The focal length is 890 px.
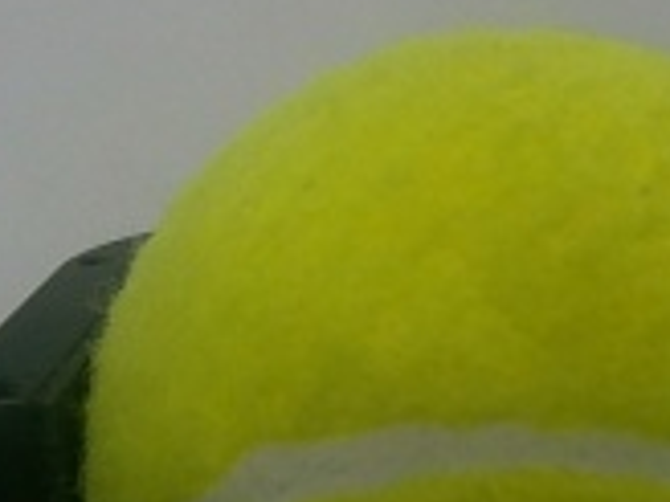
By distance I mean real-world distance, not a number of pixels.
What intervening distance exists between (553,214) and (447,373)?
13 millimetres

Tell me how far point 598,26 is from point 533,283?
0.247ft

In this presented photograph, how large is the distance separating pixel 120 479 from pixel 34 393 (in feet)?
0.038

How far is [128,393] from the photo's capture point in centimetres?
6.8

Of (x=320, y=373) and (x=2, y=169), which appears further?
(x=2, y=169)

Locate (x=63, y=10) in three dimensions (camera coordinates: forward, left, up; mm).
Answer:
(143, 41, 37)

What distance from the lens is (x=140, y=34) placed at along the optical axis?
5.44 inches

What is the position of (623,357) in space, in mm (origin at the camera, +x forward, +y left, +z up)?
(56, -19, -7)

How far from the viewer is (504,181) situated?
6.0 centimetres

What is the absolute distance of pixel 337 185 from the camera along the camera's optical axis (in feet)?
0.207

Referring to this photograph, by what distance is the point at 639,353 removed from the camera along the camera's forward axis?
0.183 feet

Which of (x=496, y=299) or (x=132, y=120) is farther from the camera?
(x=132, y=120)

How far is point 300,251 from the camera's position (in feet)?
0.203

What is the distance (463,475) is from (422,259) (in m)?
0.014

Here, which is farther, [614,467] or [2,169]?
[2,169]

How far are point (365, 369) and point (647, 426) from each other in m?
0.019

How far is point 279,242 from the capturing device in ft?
0.207

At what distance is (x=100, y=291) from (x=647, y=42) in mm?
78

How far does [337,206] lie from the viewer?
2.46 inches

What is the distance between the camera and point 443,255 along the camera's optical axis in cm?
5.9

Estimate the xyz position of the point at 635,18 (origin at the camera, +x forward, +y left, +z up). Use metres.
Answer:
(0.120, -0.041, 0.032)
